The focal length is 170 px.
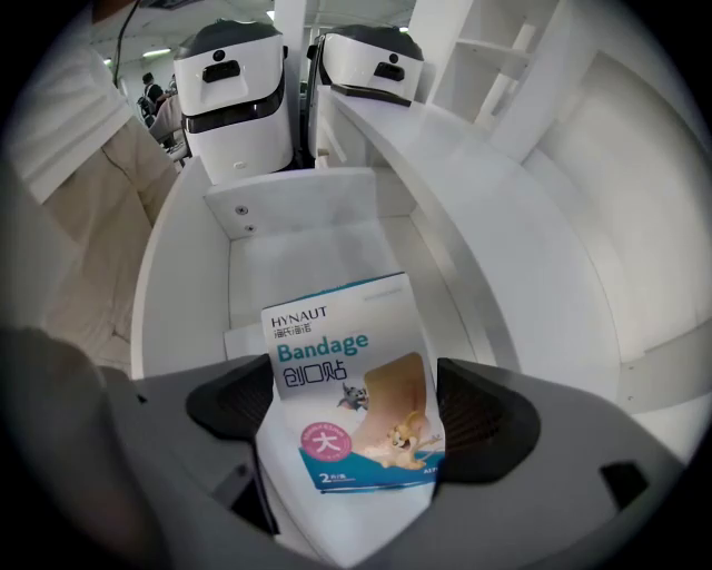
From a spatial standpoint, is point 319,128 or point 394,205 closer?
point 394,205

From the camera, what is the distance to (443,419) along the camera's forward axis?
6.5 cm

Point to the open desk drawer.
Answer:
(184, 295)

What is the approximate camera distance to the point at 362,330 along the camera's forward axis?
7.6 centimetres

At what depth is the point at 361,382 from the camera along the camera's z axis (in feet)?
0.231

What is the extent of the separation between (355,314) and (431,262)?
197 mm

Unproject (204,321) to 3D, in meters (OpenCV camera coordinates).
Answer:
(-0.130, 0.036, 0.113)

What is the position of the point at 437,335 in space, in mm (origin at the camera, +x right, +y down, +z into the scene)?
(99, 68, 187)

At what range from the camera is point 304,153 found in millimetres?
1194

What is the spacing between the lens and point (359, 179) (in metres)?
0.183

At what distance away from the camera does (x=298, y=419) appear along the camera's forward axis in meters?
0.067

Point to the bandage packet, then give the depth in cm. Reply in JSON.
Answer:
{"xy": [347, 383], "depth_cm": 7.0}

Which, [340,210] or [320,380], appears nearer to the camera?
[320,380]

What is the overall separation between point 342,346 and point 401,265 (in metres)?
0.171

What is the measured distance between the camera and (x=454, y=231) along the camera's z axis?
104 millimetres

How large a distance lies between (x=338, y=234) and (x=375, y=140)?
0.416ft

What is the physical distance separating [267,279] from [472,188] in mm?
244

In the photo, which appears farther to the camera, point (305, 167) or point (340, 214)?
point (305, 167)

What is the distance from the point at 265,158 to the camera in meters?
0.754
